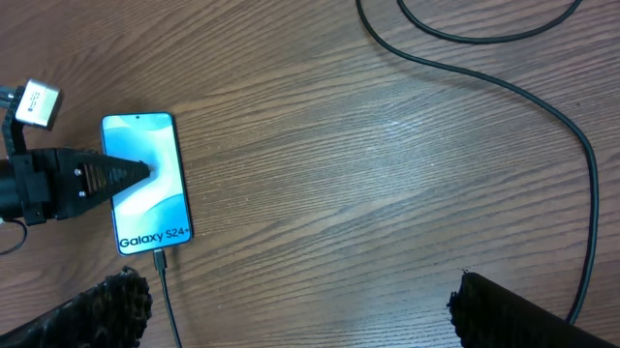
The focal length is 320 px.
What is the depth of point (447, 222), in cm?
29.2
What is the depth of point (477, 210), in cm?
28.5
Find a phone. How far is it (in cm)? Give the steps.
Position in the image: (151, 218)
Edges: (134, 114), (156, 247)
Size in the image = √((156 - 134)² + (247 - 114)²) = 135 px
Real size ≈ 15.8 cm
Distance from the camera = focal length · real size / size in the image = 320 · 15.8 / 135 = 37.5 cm
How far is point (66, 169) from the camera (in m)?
0.285
